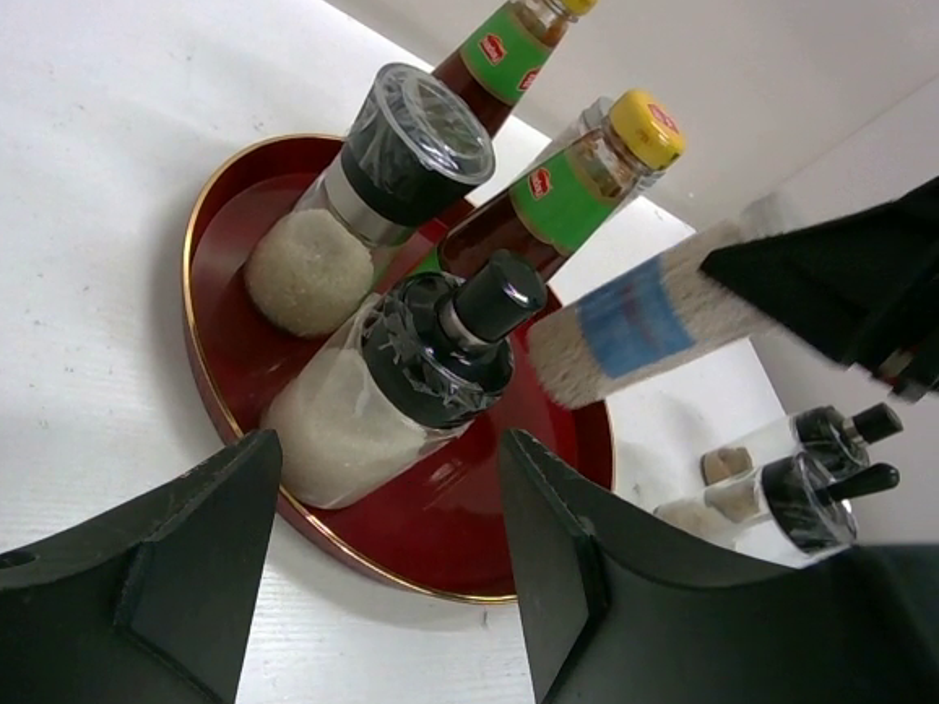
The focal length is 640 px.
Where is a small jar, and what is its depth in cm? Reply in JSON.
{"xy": [416, 152], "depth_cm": 24.0}
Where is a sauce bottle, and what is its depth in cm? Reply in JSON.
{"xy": [496, 64], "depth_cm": 31.3}
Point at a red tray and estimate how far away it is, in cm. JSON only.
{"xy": [428, 534], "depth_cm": 32.3}
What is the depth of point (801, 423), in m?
0.50
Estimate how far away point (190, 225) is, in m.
0.30
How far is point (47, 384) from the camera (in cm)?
24.9
